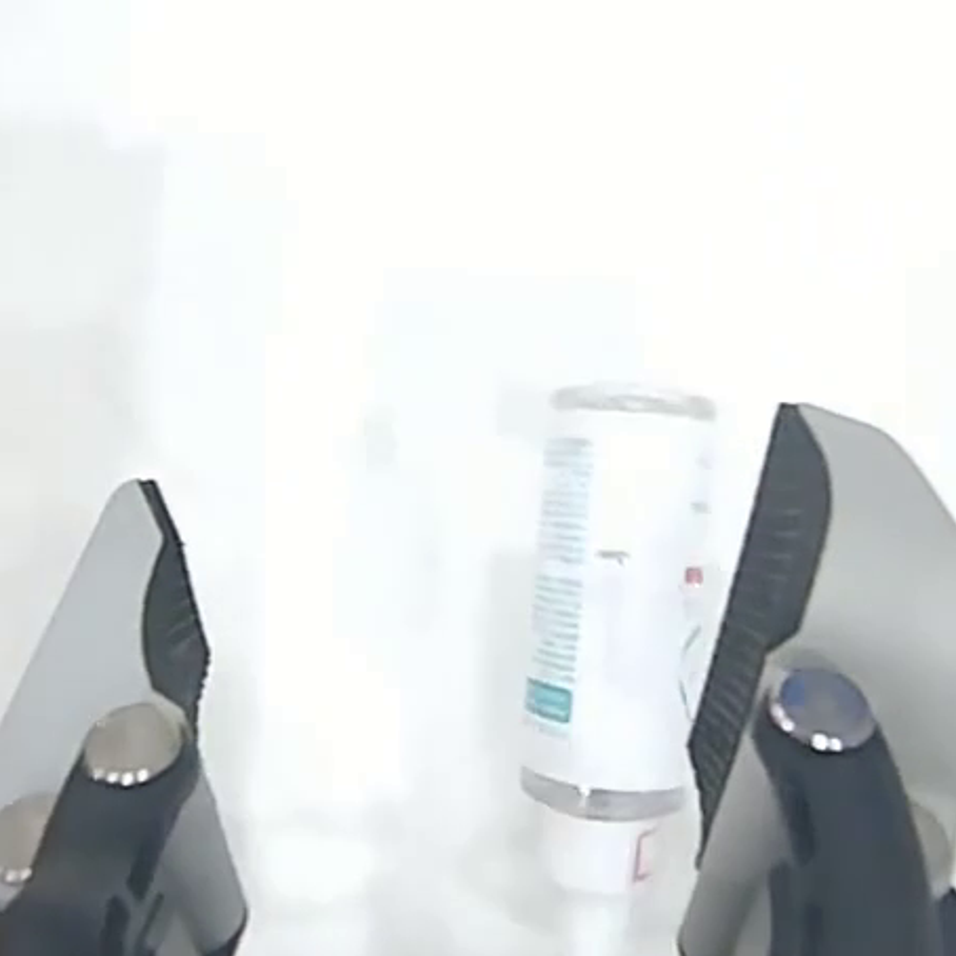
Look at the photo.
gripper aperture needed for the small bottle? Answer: About 36 millimeters across.
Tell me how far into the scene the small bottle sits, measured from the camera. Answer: Estimated at 219 millimeters.
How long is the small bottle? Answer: around 116 millimeters
